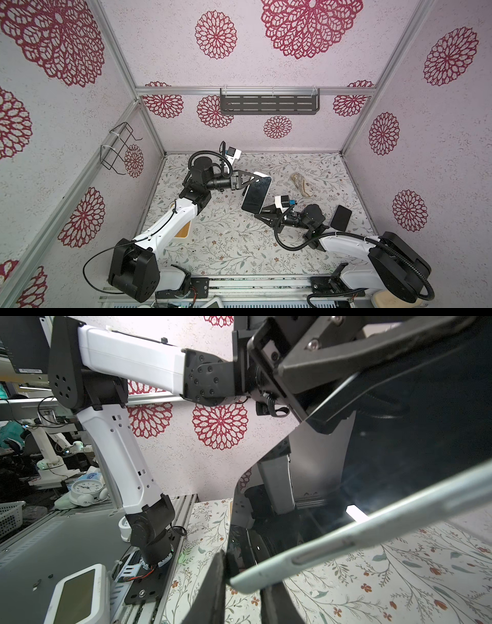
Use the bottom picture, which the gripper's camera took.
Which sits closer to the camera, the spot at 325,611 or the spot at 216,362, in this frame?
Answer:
the spot at 216,362
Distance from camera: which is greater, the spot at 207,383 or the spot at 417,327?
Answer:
the spot at 207,383
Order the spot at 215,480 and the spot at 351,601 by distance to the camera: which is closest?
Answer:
the spot at 351,601
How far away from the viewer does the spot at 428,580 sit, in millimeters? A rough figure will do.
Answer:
330 mm
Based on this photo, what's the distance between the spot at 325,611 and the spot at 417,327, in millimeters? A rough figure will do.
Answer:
369 mm
